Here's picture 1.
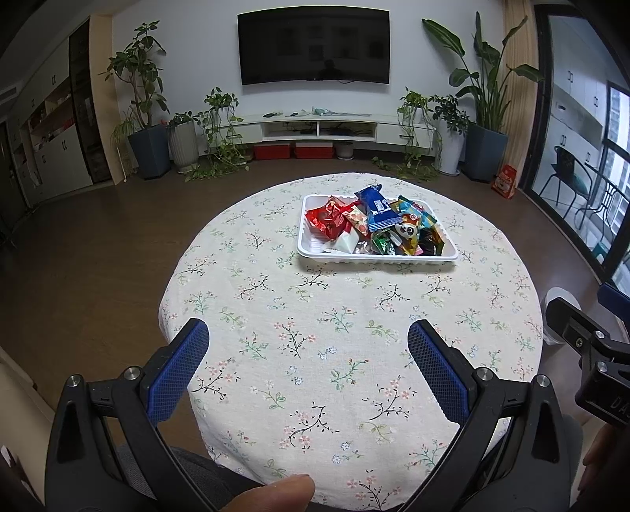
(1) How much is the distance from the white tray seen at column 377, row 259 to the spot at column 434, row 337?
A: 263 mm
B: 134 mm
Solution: A
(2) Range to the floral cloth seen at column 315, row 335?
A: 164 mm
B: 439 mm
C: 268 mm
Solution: C
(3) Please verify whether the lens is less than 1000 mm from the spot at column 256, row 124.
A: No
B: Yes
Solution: A
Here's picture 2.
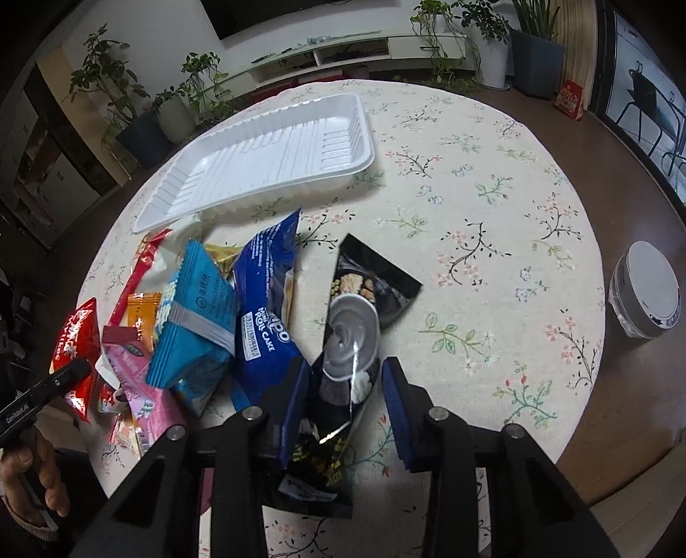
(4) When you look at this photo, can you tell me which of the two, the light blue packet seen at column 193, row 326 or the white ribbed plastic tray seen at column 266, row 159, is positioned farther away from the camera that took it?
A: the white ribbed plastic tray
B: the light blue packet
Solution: A
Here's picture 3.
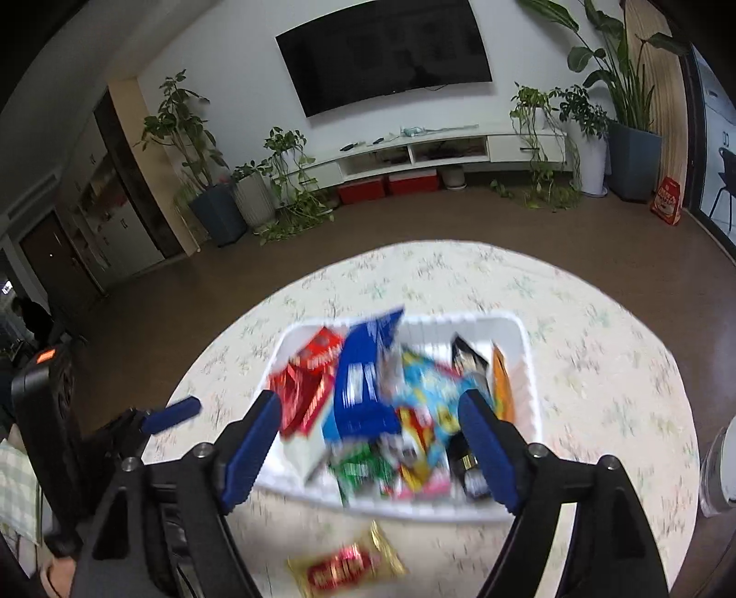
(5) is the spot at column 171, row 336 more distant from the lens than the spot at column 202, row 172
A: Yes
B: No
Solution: B
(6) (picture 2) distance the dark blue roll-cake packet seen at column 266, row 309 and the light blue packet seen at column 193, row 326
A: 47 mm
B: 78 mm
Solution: A
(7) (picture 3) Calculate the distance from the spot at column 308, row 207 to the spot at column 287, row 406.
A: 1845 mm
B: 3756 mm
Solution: A
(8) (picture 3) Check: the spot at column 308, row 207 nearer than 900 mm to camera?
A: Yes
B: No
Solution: B
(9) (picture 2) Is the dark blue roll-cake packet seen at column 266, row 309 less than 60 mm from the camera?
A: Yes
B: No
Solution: B
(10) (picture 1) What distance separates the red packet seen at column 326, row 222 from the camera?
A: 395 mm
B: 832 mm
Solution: A
